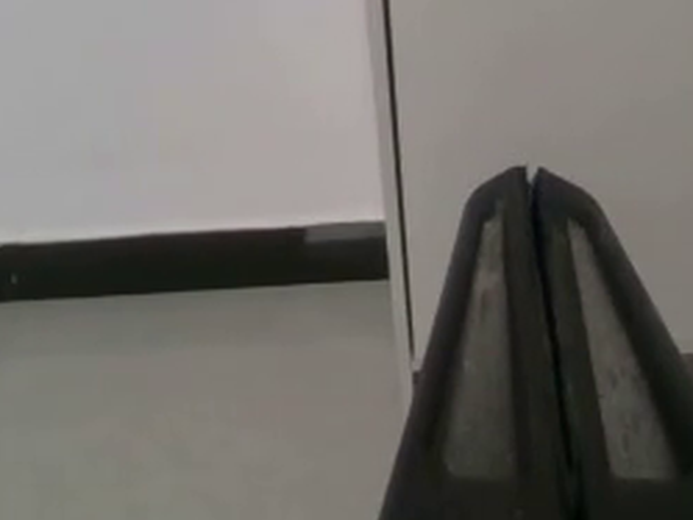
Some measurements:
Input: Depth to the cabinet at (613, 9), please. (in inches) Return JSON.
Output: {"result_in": 15.9}
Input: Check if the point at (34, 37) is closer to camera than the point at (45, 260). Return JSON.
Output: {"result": true}
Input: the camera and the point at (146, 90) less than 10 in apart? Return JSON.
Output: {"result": false}
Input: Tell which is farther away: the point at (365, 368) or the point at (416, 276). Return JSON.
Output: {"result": "point at (365, 368)"}
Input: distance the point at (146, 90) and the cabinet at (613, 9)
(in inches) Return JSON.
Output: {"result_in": 15.0}
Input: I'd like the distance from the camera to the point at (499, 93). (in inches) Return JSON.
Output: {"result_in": 17.0}
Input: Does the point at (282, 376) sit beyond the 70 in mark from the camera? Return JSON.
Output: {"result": false}
